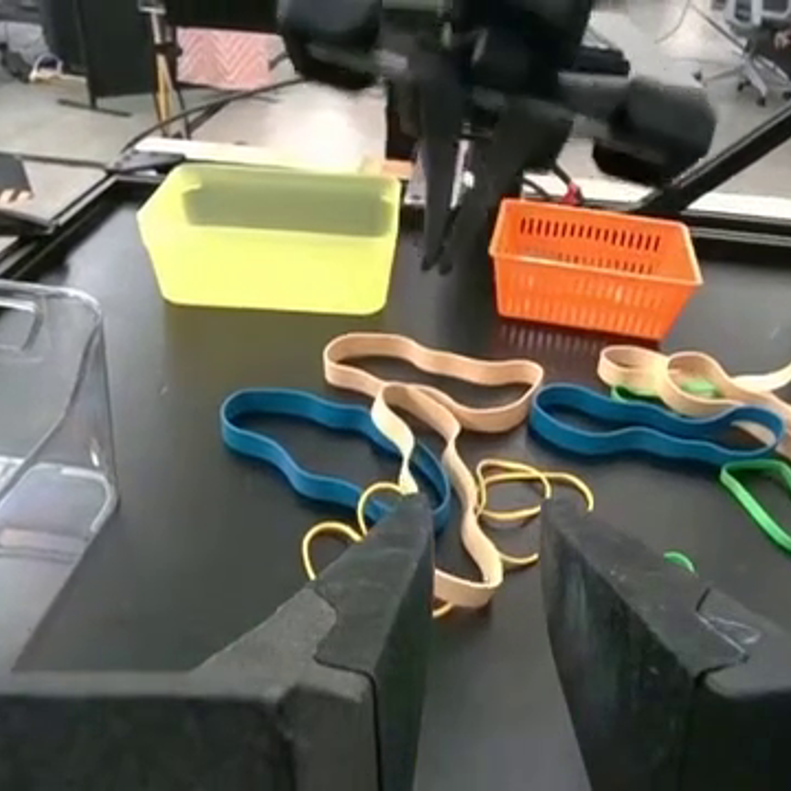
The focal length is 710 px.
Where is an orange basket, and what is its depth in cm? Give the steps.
Position in the image: (596, 277)
Edges: (491, 254), (697, 285)
Span in the image = sqrt((697 - 491)**2 + (285 - 254)**2) = 208 px
Actual span ~ 14.7 cm
Distance from the camera = focal length * actual span / span in the image = 710 * 14.7 / 208 = 50.2 cm
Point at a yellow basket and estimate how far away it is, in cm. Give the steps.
Position in the image: (269, 240)
Edges: (142, 231), (394, 246)
Span in the image = sqrt((394 - 142)**2 + (246 - 231)**2) = 252 px
Actual span ~ 17.8 cm
Distance from the camera = focal length * actual span / span in the image = 710 * 17.8 / 252 = 50.2 cm
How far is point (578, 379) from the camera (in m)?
0.496
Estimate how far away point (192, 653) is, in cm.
30.7
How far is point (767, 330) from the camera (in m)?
0.571
